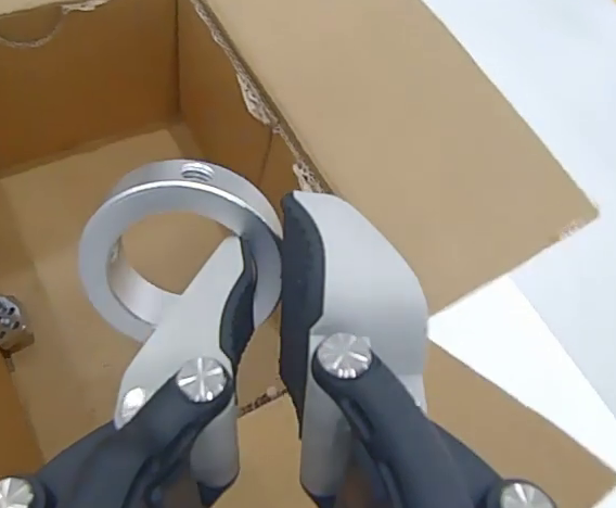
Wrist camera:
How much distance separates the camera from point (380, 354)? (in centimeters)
About 10.0 cm from the camera.
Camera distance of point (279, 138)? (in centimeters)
The camera is 33.4 cm from point (279, 138).
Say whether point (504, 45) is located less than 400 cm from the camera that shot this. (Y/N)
Y
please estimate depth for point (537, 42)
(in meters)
Maybe 1.709 m.
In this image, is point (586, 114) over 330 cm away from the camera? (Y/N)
N
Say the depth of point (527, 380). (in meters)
The depth is 0.459 m.
